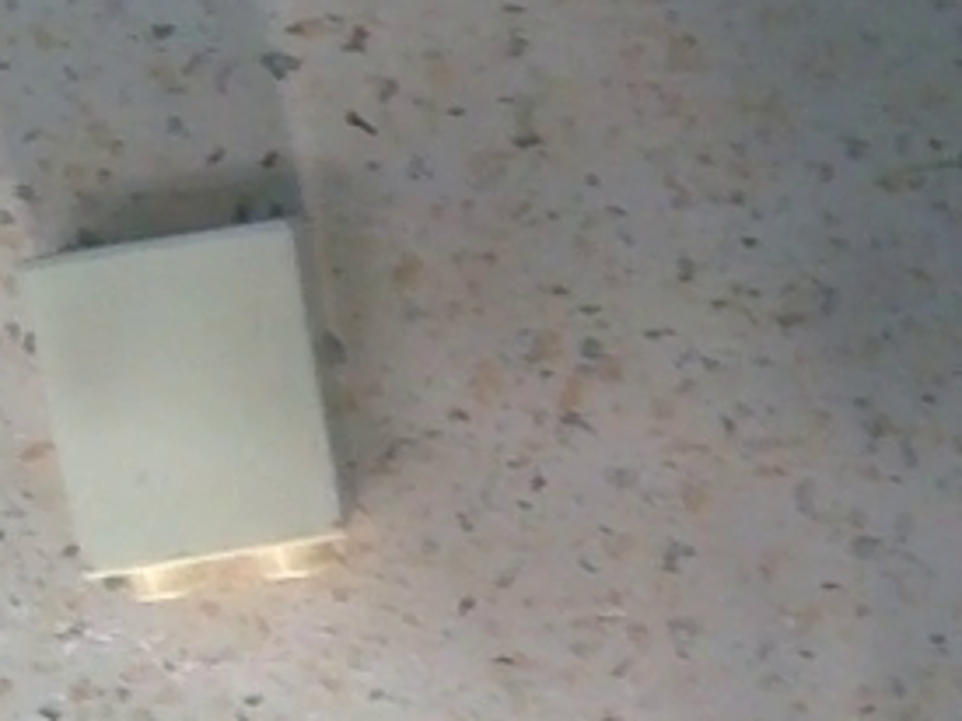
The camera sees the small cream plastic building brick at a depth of 0.16 m.
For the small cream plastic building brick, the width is 0.03 m.
